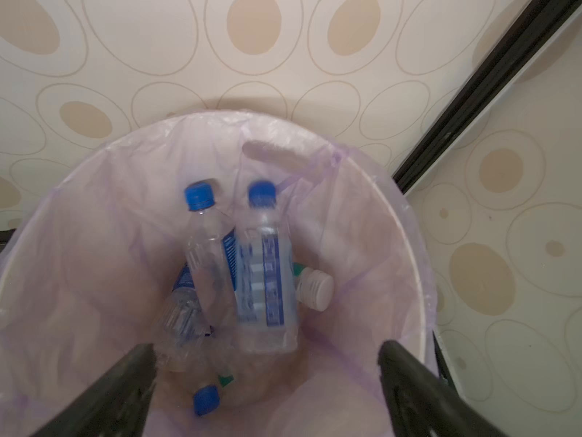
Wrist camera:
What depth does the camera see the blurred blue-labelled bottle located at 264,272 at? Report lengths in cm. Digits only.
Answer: 24.9
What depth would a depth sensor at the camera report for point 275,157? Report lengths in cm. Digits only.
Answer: 25.1
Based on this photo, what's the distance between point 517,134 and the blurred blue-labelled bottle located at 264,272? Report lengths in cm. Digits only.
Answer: 37.4
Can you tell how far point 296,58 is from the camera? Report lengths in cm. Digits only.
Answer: 29.5
